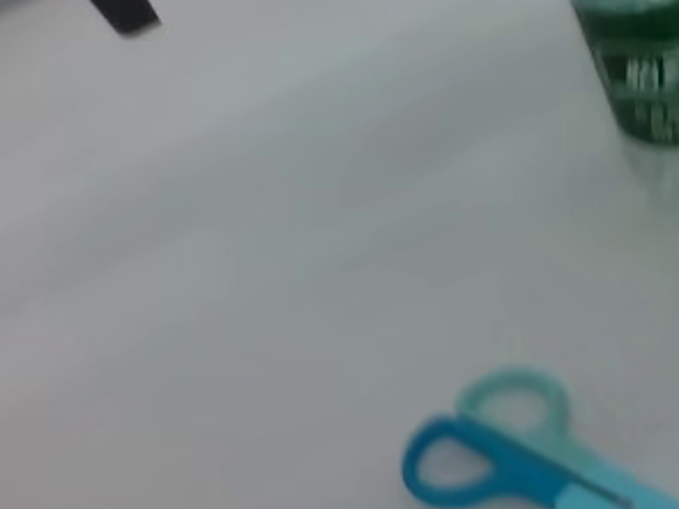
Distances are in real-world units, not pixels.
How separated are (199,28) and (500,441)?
380mm

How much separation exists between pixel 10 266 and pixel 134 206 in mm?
55

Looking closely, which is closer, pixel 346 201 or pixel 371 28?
pixel 346 201

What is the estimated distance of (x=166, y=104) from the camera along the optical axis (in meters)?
0.656

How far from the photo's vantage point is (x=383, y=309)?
0.469 meters

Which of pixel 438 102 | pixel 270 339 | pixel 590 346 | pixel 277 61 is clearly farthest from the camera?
pixel 277 61

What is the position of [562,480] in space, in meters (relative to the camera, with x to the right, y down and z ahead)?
(0.059, 0.060, 0.369)

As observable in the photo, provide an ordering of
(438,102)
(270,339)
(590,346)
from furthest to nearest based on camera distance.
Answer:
1. (438,102)
2. (270,339)
3. (590,346)

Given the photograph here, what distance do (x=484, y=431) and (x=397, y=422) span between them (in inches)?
1.44

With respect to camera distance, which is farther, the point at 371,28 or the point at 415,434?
the point at 371,28

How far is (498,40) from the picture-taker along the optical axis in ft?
1.903

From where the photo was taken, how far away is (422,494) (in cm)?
38.9

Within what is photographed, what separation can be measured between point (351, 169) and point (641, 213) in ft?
0.447

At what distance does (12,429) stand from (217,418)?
3.33 inches

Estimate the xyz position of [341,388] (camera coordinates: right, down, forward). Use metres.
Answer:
(0.001, 0.042, 0.446)

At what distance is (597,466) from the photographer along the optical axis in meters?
0.370

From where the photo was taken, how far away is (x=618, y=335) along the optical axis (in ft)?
1.350

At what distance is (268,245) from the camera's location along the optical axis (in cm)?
52.8

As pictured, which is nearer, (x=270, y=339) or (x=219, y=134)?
(x=270, y=339)

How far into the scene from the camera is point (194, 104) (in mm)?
645

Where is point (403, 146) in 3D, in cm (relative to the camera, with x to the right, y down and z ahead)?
(2.5, -4.2, 54.5)

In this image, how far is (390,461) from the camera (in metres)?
0.412

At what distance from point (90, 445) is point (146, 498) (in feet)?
0.136
